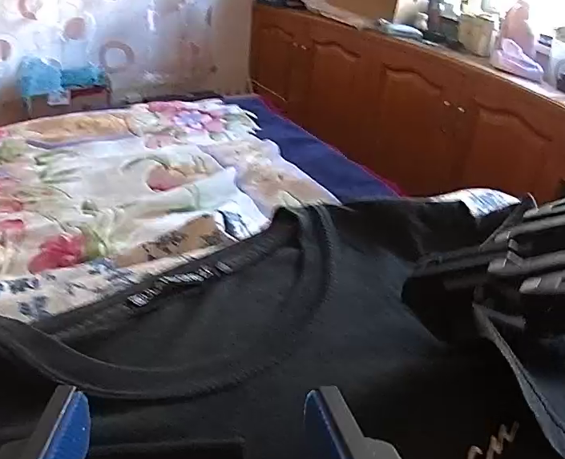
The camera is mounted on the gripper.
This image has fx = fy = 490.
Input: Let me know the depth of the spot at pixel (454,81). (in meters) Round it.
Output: 1.39
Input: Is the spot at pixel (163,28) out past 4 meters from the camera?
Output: no
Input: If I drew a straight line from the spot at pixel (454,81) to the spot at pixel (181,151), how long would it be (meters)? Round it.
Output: 0.85
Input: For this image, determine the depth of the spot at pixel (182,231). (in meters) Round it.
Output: 0.62
